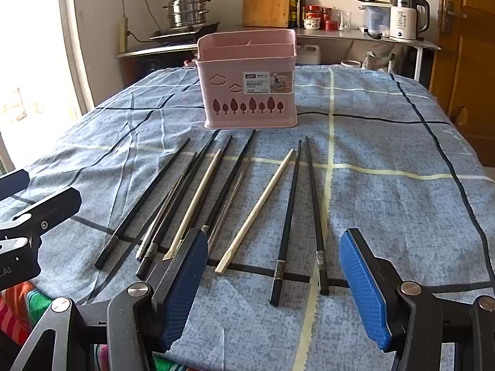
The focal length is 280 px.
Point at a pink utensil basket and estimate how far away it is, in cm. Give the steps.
Pixel: (247, 68)
Edges: (199, 79), (293, 78)
Size in pixels = √((293 - 199)² + (79 - 78)²) = 94 px
Physical size ≈ 13.9 cm
Depth = focal length × physical size / size in pixels = 280 × 13.9 / 94 = 41.4 cm
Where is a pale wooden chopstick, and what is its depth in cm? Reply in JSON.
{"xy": [229, 253], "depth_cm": 22.3}
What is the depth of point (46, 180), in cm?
32.0
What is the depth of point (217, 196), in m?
0.293
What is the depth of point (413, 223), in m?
0.242
